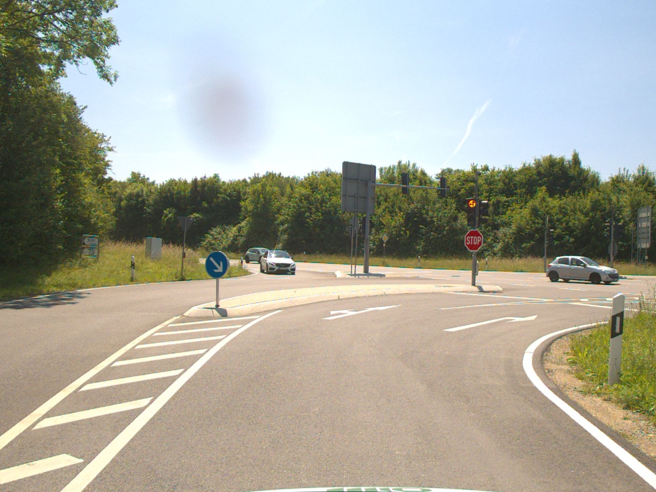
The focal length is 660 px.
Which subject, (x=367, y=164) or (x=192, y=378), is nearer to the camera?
(x=192, y=378)

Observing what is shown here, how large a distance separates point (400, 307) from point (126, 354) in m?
9.55

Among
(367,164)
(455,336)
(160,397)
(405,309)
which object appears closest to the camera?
(160,397)

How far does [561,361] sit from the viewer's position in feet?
30.7

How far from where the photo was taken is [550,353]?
32.7 ft

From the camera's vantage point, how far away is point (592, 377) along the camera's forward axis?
26.3 ft

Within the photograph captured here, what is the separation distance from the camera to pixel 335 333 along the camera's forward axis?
11554 millimetres

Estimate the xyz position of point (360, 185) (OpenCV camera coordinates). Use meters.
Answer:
(2.07, -3.63, 41.92)

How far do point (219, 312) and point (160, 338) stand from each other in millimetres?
4116

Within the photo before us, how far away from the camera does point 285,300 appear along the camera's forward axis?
17384mm

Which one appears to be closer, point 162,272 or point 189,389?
point 189,389

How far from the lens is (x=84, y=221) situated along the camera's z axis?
104 ft

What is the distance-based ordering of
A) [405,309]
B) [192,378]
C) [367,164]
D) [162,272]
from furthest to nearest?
[367,164], [162,272], [405,309], [192,378]

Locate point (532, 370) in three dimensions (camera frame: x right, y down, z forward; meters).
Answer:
(2.55, 1.48, 8.19)

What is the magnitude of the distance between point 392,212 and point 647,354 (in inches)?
2749

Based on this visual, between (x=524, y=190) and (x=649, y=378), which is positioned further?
(x=524, y=190)

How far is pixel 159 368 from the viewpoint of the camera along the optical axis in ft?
26.1

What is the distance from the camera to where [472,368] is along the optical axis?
8247mm

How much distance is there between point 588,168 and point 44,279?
6654 centimetres

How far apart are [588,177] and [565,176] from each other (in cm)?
255

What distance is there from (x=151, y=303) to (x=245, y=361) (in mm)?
10039

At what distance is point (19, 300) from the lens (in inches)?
677

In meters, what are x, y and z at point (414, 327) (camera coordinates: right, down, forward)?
(1.66, 1.48, 12.67)
